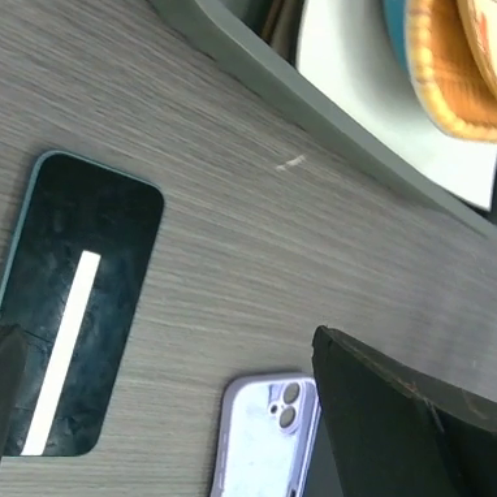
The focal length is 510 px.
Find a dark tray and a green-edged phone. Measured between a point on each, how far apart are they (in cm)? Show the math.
Dark tray: pixel (216, 34), depth ≈ 20.8 cm
Green-edged phone: pixel (80, 320), depth ≈ 25.0 cm
Gap in the image plane ≈ 13.7 cm
Depth gap = 25.0 - 20.8 = 4.2 cm
Distance = sqrt(gap in the image plane^2 + depth gap^2) = sqrt(13.7^2 + 4.2^2) = 14.3 cm
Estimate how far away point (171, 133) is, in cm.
26.4
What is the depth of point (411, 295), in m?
0.40
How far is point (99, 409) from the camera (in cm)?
26.5
